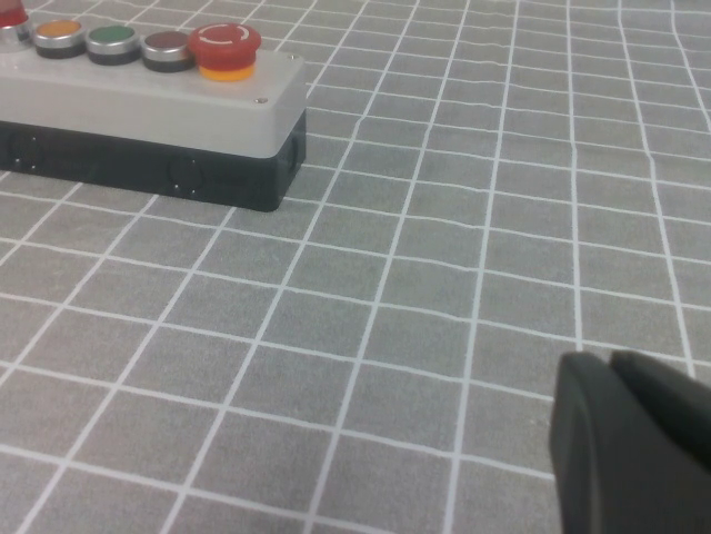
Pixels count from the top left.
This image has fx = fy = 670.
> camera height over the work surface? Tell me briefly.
It's 22.1 centimeters up.
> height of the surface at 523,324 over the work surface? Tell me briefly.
It's 0.0 centimeters up.
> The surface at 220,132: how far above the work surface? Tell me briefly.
Its height is 4.8 centimeters.
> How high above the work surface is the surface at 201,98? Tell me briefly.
It's 6.4 centimeters up.
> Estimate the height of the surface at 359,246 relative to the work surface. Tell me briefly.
It's 0.0 centimeters up.
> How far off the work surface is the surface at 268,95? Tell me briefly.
It's 6.4 centimeters up.
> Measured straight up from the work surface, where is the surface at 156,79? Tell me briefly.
Its height is 6.6 centimeters.
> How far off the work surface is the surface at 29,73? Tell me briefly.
It's 6.5 centimeters up.
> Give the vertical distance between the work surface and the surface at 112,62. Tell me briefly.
It's 6.8 centimeters up.
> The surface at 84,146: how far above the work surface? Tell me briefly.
Its height is 2.6 centimeters.
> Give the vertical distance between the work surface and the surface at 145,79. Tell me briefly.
Its height is 6.6 centimeters.
